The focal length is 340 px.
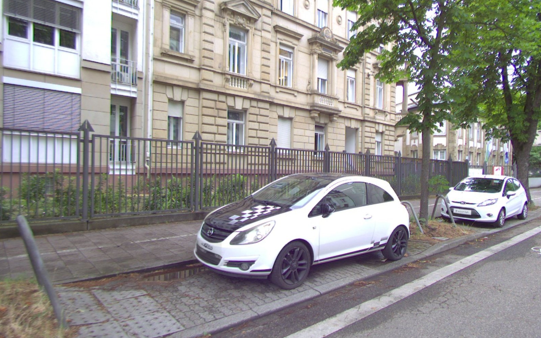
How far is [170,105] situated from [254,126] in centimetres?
421

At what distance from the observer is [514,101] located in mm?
17273

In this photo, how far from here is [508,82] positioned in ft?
48.2

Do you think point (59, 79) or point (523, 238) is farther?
point (59, 79)

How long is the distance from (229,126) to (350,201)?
11.9 m

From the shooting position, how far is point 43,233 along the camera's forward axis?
660cm

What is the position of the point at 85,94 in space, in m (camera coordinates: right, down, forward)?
(-6.64, -2.59, 12.40)

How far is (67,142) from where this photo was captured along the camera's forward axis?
39.7 feet

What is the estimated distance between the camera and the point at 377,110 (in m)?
23.8

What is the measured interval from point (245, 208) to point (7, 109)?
10.4 m

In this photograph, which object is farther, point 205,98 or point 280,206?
point 205,98

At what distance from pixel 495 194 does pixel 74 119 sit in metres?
14.0

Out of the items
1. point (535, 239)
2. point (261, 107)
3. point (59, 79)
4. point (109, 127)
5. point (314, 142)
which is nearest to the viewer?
point (535, 239)

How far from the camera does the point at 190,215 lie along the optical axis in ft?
28.1

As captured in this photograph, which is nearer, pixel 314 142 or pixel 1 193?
pixel 1 193

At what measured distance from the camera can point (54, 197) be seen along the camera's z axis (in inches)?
271

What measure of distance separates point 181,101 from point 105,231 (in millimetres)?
8974

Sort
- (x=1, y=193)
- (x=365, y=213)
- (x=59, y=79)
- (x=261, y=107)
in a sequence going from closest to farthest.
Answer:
(x=365, y=213), (x=1, y=193), (x=59, y=79), (x=261, y=107)

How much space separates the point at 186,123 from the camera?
49.0 ft

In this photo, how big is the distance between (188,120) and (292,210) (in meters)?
11.5

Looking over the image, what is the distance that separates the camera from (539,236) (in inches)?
318

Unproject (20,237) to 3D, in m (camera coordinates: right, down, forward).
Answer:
(-4.54, 1.20, 6.32)

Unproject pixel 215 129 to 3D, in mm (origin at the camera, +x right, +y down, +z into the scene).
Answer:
(-2503, -1720, 15607)
